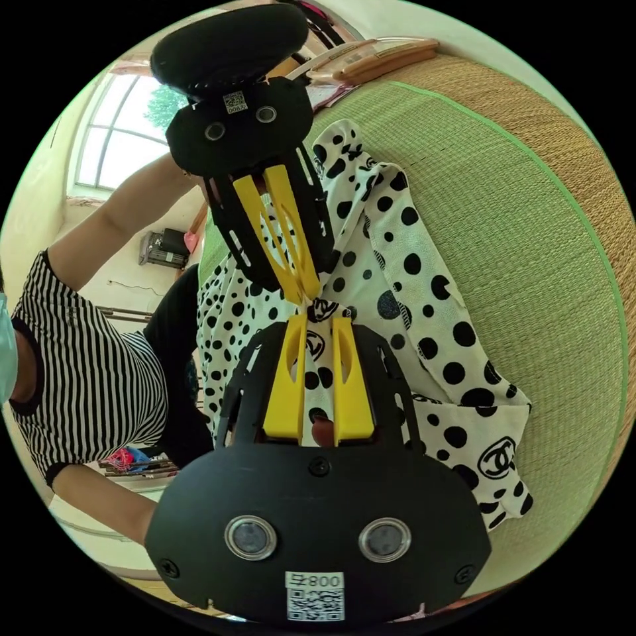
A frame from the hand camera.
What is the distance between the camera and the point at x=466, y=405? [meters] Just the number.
0.101

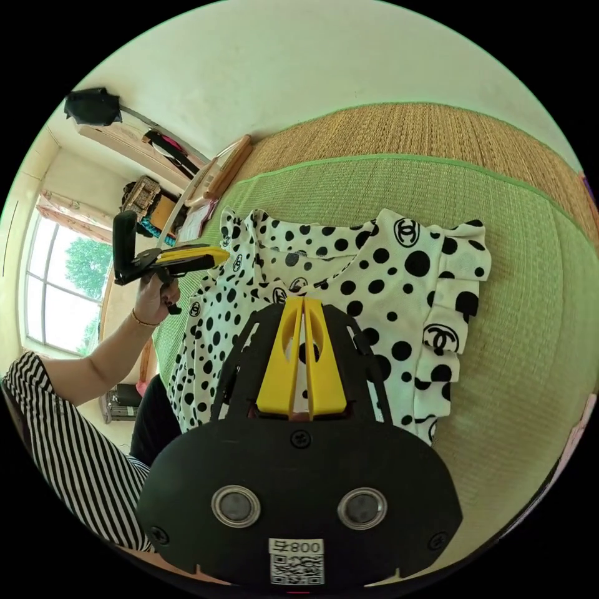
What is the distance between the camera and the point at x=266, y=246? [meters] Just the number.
0.282

